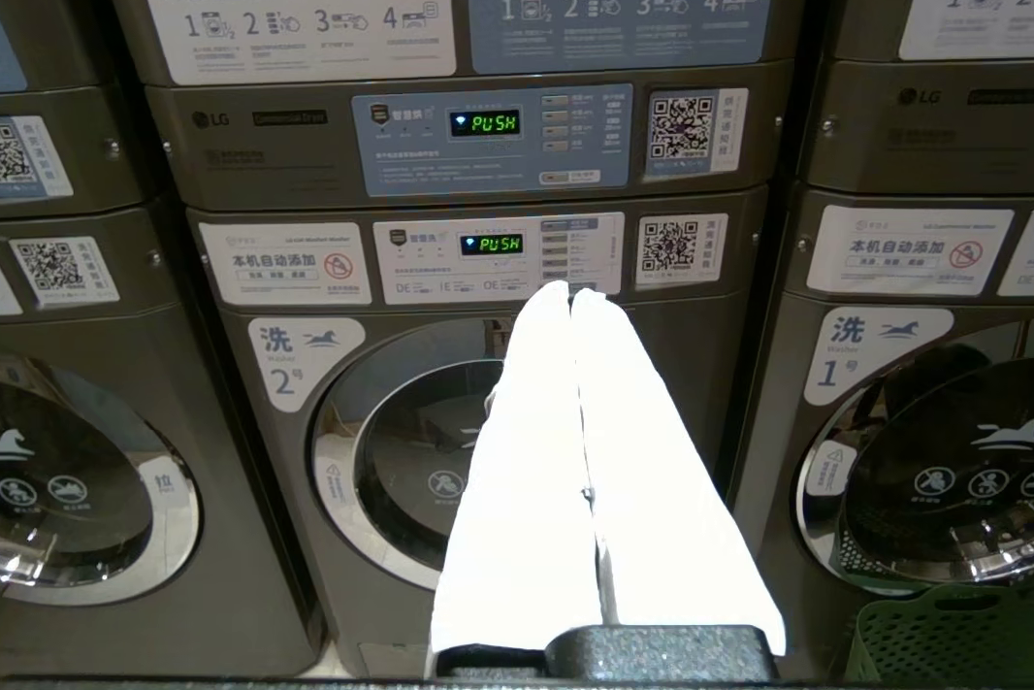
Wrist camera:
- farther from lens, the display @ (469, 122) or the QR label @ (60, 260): the QR label
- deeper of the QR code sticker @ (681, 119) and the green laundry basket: the green laundry basket
